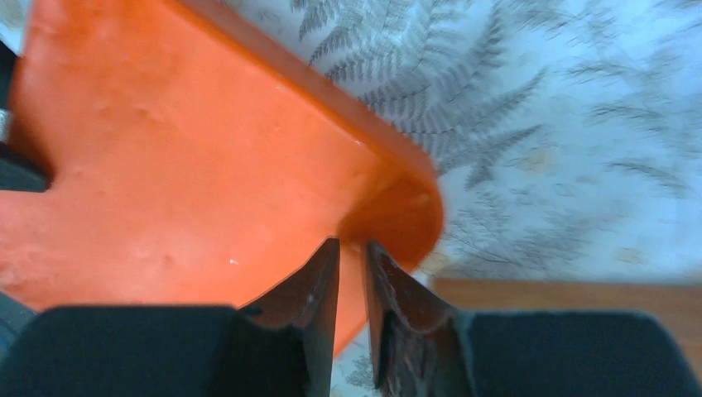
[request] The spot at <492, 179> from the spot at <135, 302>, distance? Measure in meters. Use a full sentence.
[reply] Taking depth into account, the spot at <492, 179> and the spot at <135, 302> are 0.205 meters apart.
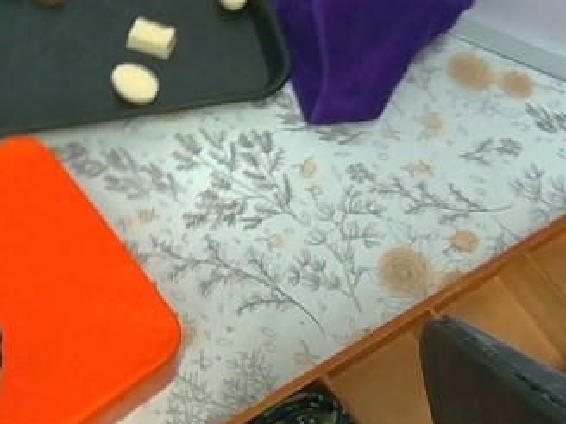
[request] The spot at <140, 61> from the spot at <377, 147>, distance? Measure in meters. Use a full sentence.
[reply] Taking depth into account, the spot at <140, 61> and the spot at <377, 147> are 0.203 meters apart.
